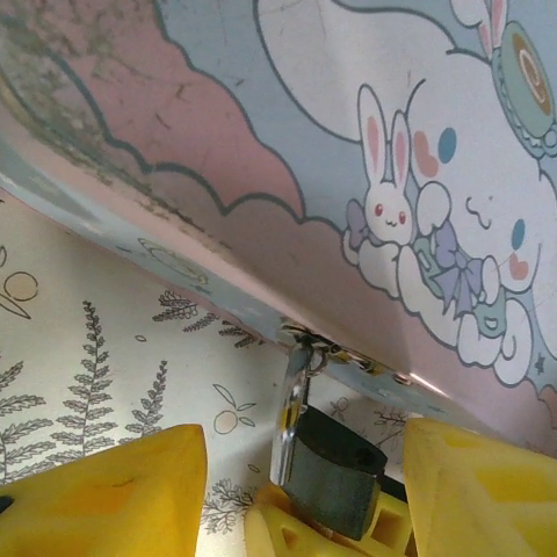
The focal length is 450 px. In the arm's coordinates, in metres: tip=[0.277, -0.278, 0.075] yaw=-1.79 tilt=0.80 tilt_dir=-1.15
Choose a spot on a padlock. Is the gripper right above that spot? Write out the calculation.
Padlock: at (339, 465)
Spot straight below the gripper: (183, 391)
Error right in the image ~ 0.019 m
Error up in the image ~ -0.013 m
Image right, in the arm's axes = (cos(yaw), sin(yaw)) = (cos(-1.79), sin(-1.79)) = (-0.217, -0.976)
Image up, in the arm's axes = (-sin(yaw), cos(yaw)) = (0.976, -0.217)
Move = error right * image right + error up * image up = 0.019 * (-0.217, -0.976) + (-0.013) * (0.976, -0.217) = (-0.017, -0.016) m
Target = tip + move = (0.277, -0.278) + (-0.017, -0.016) = (0.260, -0.294) m
Distance to move = sqrt((-0.017)**2 + (-0.016)**2) = 0.023 m
Lined up (within 0.02 m)? 0.023 >= 0.02, so no
